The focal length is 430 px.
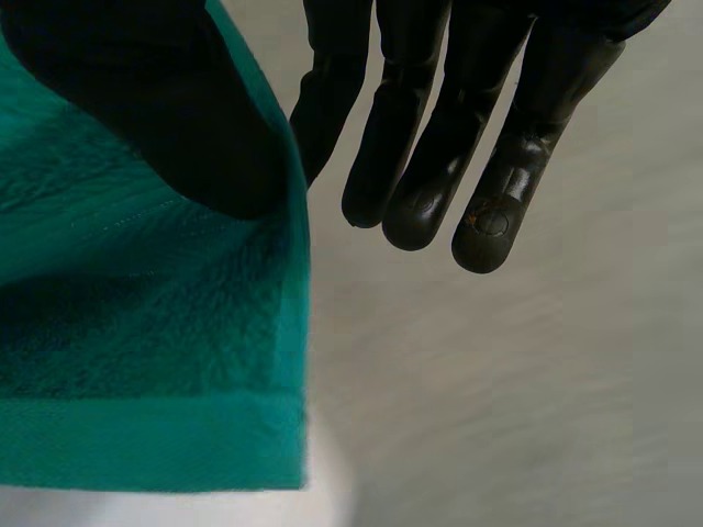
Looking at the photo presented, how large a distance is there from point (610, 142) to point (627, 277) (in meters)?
0.156

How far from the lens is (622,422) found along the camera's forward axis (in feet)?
1.751

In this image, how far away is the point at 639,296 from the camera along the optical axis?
50.1 centimetres

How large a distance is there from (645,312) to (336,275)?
0.372 meters

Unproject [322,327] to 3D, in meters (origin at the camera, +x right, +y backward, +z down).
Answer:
(-0.034, -0.587, 0.092)

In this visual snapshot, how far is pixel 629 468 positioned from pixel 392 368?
12.71 inches

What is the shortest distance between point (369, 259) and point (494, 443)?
29.6cm

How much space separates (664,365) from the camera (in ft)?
1.675

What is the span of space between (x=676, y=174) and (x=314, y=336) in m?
0.467

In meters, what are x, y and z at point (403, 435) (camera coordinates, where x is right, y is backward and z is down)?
(0.077, -0.596, 0.242)

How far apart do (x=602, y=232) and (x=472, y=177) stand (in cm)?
16.0

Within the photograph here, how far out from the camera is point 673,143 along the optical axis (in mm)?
463

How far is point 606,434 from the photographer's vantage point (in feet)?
1.773

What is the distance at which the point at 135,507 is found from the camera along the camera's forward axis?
1.197ft

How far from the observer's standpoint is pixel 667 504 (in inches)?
21.27

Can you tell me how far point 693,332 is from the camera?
0.497 metres

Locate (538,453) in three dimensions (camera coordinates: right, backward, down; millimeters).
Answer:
(251, -563, 255)

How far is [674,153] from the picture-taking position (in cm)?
46.5
